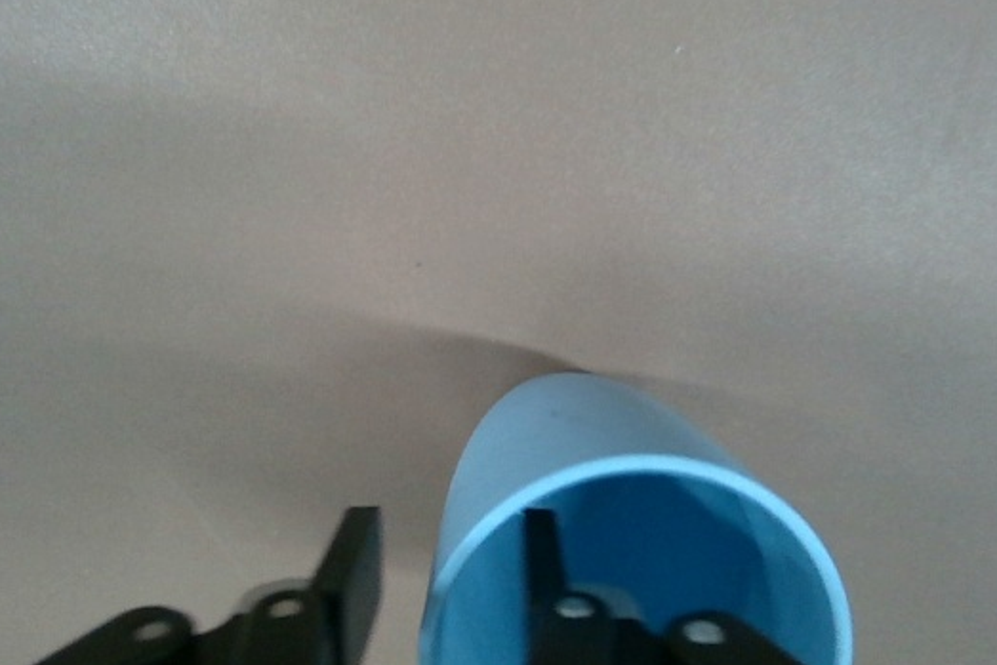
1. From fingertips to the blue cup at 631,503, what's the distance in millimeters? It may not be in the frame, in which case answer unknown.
Around 79 millimetres to the blue cup at 631,503.
